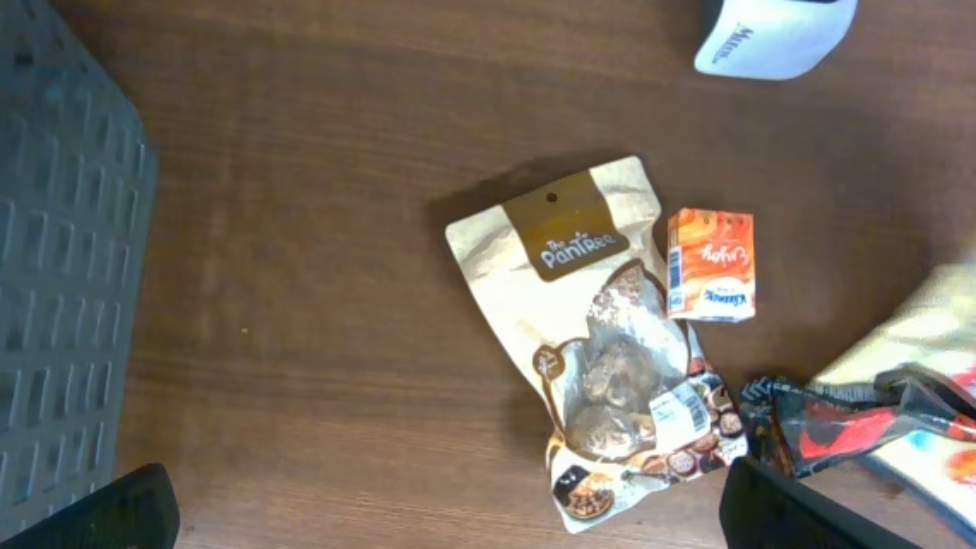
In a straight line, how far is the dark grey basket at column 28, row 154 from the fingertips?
Around 267 mm.

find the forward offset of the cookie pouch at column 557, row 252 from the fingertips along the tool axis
Around 273 mm.

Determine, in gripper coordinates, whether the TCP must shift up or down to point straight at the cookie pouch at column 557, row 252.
Down.

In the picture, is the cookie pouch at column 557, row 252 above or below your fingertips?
Above.

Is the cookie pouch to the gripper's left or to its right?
Right.

